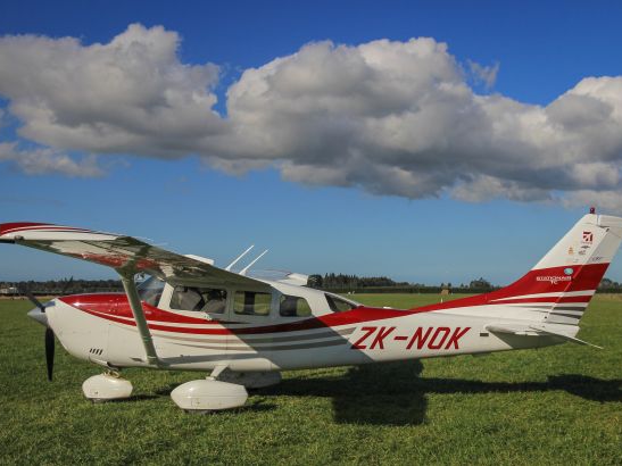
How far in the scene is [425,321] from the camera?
8294mm

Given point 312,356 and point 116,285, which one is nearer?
point 312,356

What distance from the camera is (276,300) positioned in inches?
325

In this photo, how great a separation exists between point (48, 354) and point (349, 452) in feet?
17.7

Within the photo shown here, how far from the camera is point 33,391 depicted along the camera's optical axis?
8.92 meters

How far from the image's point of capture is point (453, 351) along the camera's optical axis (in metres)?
8.27

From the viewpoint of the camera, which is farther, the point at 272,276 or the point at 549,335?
the point at 272,276

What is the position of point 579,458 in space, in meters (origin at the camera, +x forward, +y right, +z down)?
(5.61, 2.67, 2.25)

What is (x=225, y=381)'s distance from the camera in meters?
8.80

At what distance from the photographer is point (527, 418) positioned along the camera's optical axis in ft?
23.4

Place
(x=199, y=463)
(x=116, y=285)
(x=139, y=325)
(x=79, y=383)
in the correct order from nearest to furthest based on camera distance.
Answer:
(x=199, y=463), (x=139, y=325), (x=79, y=383), (x=116, y=285)

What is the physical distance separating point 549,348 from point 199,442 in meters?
10.8

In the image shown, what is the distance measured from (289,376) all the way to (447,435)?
4612mm

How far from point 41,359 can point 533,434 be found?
10.5 meters

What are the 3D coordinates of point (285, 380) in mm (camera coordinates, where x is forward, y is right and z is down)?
(10154, -453, 2666)

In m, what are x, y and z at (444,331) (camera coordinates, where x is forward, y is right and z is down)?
(8.25, 1.95, 1.45)

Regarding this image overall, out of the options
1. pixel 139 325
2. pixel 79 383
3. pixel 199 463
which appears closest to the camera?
pixel 199 463

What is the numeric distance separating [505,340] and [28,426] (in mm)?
6442

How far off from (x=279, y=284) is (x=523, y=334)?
361 cm

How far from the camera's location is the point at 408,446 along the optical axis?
19.6 ft

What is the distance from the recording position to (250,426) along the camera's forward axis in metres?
6.75

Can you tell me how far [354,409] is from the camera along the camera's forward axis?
768 cm

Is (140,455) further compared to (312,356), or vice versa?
(312,356)
